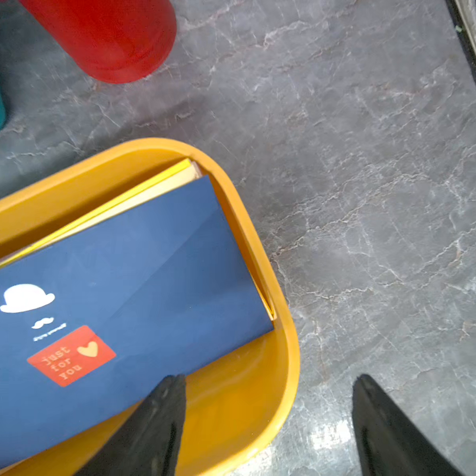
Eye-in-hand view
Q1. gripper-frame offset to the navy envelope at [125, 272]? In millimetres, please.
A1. left: 78 mm / up: 7 mm / forward: 58 mm

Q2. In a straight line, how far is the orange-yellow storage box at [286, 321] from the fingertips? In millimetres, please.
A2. around 43 mm

